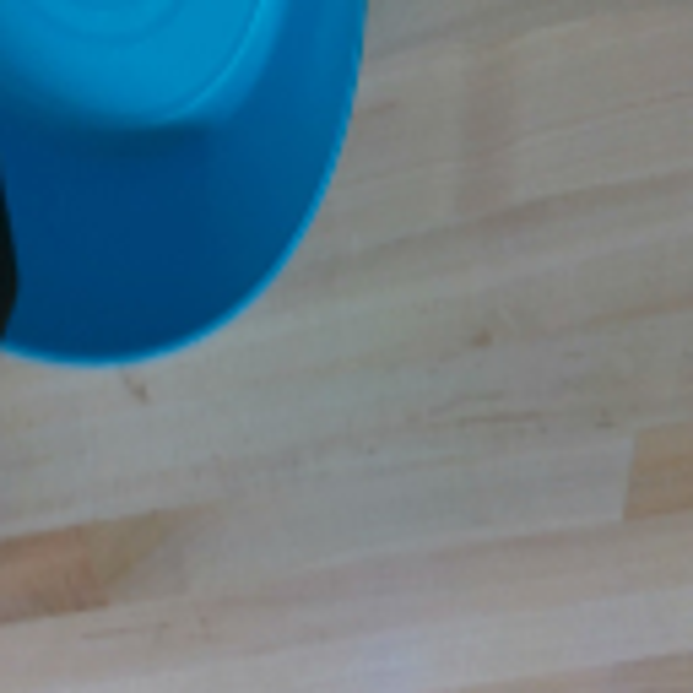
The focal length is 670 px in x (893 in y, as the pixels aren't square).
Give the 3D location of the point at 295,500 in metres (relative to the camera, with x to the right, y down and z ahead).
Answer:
(-0.019, 0.042, 0.239)

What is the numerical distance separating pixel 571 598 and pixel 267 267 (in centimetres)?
19.0

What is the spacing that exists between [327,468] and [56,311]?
109 mm

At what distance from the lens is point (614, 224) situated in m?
0.192

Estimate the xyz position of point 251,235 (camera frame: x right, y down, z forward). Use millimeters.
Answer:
(-21, -18, 147)

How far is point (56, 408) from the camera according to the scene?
215mm

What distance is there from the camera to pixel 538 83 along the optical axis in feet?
0.565

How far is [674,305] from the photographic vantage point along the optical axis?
206 mm

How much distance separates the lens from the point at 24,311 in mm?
144

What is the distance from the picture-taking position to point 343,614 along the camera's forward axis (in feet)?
0.887

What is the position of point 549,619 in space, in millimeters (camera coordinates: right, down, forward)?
(83, 85, 277)

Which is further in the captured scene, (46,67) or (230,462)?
(230,462)

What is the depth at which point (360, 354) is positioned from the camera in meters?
0.210

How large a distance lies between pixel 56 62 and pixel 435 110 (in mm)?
94

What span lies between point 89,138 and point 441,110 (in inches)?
3.52

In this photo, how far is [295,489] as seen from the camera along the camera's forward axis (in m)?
0.236

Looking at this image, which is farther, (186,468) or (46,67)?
(186,468)

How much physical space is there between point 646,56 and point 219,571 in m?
0.191

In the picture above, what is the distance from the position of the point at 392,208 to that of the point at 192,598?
146 millimetres

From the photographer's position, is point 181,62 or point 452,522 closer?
point 181,62

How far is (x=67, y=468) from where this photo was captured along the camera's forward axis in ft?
0.744
